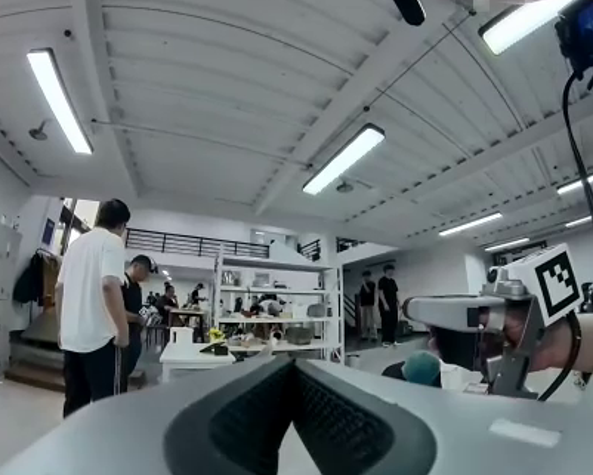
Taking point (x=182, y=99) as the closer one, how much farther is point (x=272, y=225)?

That's about 2.31m.

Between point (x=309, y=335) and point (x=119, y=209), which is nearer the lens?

It's point (x=119, y=209).

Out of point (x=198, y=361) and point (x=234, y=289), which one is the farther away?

Probably point (x=234, y=289).

